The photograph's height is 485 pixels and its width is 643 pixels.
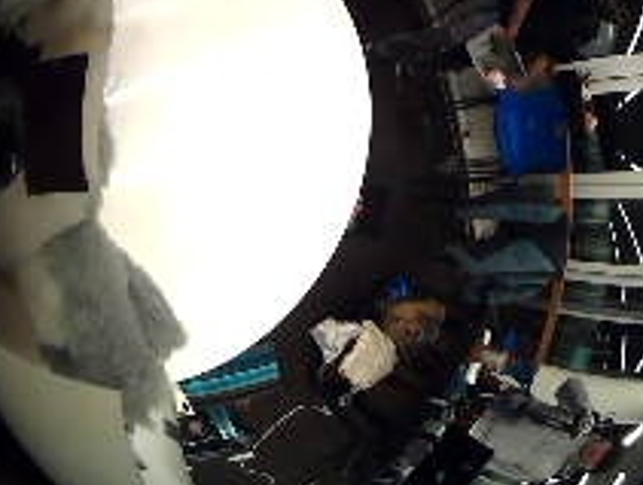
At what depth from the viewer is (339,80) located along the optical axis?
0.411 meters

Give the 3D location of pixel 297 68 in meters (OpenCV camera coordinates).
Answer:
(-0.059, -0.335, 0.365)

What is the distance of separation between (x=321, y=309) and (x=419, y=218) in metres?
1.021

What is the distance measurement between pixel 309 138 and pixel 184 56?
0.278 meters

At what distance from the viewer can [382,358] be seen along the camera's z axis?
4.152 feet

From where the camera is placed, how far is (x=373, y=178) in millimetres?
1415

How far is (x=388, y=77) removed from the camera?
1367mm

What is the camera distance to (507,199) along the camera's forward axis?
0.993m

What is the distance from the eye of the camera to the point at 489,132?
1.753 m

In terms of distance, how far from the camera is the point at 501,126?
878mm

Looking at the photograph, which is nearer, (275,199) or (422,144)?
(275,199)

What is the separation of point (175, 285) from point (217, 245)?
100 millimetres

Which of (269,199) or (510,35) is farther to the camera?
(510,35)

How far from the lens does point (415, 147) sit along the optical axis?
5.215 ft

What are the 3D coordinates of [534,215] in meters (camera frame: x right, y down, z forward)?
(1.121, -0.085, 0.883)

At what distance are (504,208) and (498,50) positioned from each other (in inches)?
35.63

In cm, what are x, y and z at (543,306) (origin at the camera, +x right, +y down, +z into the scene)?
(274.1, 100.8, 206.0)

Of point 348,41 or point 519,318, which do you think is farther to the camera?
point 519,318

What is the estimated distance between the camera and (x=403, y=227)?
1.618m

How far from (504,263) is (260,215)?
4.016ft

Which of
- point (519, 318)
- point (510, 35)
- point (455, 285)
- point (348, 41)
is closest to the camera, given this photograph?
point (348, 41)

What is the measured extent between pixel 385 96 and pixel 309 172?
1.401 m

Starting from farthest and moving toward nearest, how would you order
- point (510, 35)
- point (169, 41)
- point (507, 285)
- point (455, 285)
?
point (455, 285), point (507, 285), point (510, 35), point (169, 41)
